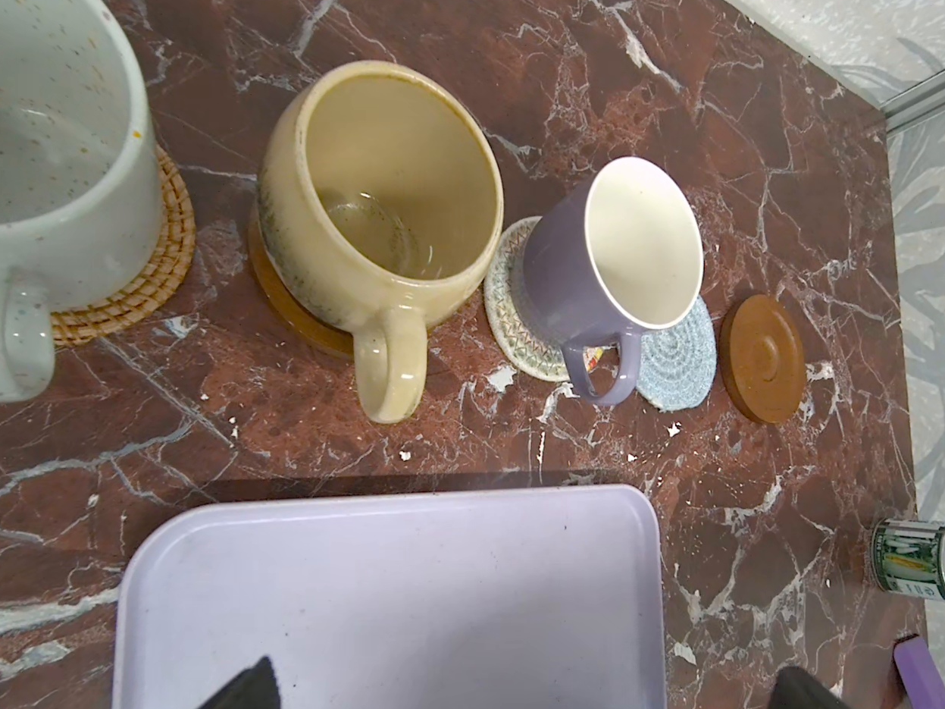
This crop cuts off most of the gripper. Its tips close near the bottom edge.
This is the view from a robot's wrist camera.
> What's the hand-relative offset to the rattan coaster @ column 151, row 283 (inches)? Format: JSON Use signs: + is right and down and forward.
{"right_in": -6.6, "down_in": -1.2, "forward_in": 6.6}
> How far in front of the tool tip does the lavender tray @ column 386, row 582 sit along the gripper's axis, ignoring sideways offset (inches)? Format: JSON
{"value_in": 5.6}
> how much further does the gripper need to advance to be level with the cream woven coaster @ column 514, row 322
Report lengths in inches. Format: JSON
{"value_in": 10.0}
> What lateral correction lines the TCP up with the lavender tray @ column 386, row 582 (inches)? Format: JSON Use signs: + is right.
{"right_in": -2.8}
